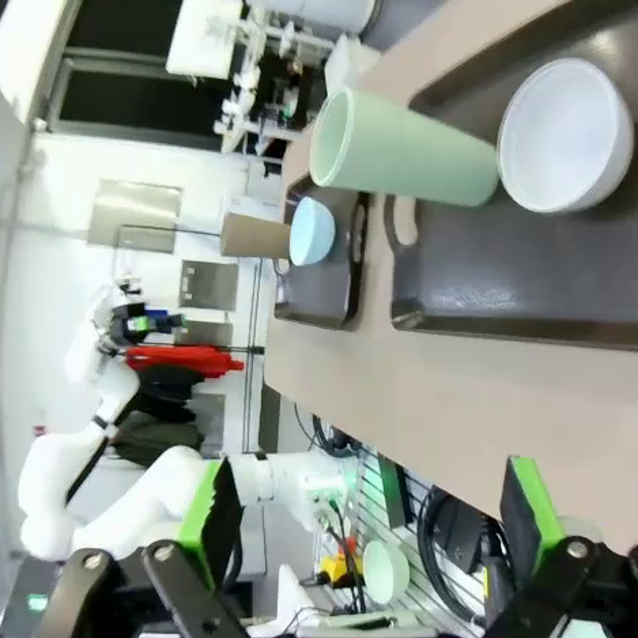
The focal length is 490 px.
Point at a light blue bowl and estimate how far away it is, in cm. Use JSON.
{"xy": [312, 230], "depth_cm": 74.7}
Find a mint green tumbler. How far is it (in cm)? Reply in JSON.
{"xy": [373, 146], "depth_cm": 36.9}
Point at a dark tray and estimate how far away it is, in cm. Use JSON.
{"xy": [623, 272], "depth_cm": 30.9}
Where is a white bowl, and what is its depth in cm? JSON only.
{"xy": [566, 135], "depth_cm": 34.6}
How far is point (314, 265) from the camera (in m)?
0.89
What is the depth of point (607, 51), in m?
0.31
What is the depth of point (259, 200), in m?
4.49
